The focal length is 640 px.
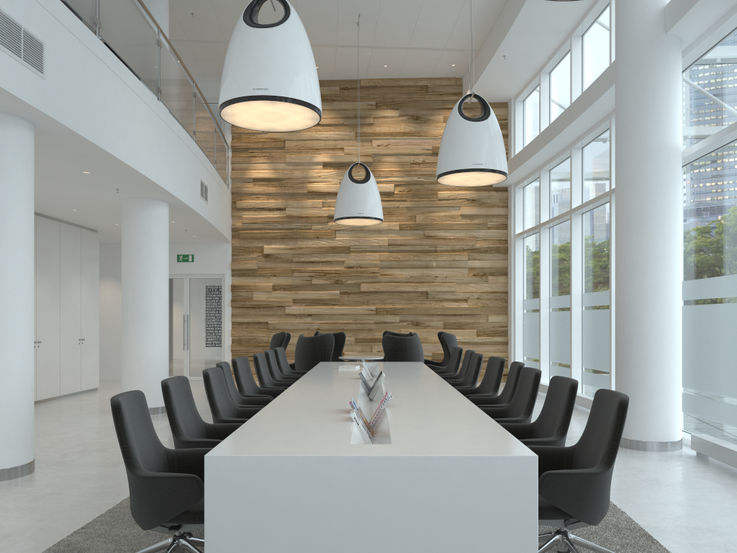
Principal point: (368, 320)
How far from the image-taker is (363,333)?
46.5 ft

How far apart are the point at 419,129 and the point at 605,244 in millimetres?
5945

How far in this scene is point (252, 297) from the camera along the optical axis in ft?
46.8

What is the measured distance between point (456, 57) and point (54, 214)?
821 centimetres

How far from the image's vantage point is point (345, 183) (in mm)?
11037

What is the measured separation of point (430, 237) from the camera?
14095 mm

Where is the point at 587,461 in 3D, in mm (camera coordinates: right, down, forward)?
(1175, 753, 3421)

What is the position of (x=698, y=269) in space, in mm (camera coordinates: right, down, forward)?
(3608, -558, 6978)

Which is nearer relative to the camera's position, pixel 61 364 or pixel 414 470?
pixel 414 470

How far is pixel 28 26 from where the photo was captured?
515 cm

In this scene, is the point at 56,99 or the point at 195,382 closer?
the point at 56,99

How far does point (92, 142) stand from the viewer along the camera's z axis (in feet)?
20.7

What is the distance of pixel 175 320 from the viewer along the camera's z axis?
47.5 feet

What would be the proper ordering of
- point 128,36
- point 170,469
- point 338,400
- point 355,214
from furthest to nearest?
point 355,214 → point 128,36 → point 338,400 → point 170,469

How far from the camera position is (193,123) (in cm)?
1031

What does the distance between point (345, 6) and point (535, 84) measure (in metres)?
4.22

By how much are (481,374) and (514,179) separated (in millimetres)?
4217

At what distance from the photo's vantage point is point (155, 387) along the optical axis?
917 centimetres

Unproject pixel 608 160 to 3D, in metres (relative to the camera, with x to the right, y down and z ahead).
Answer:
(3.58, -2.39, 9.52)

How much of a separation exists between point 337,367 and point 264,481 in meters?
5.41

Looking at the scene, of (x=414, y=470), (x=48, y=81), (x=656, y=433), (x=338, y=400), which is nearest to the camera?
(x=414, y=470)

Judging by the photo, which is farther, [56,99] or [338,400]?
[56,99]

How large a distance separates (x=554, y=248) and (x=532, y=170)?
1.73 meters
